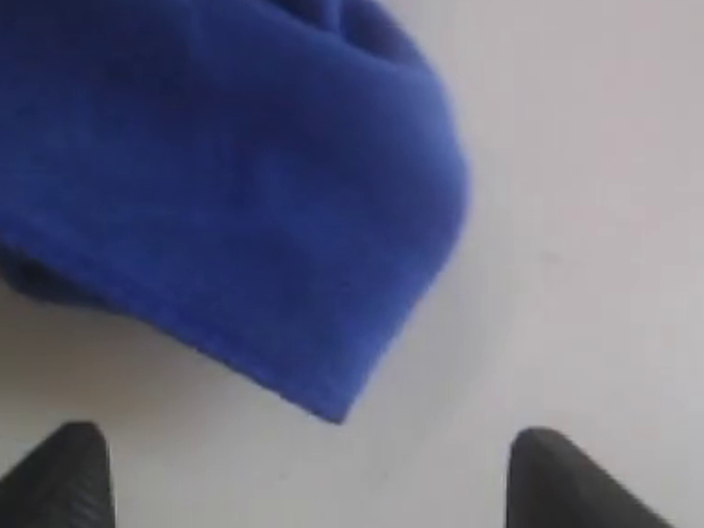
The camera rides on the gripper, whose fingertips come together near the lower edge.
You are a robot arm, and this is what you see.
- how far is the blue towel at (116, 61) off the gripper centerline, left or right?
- 4 cm left
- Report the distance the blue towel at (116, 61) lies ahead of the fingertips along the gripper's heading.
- 9 cm
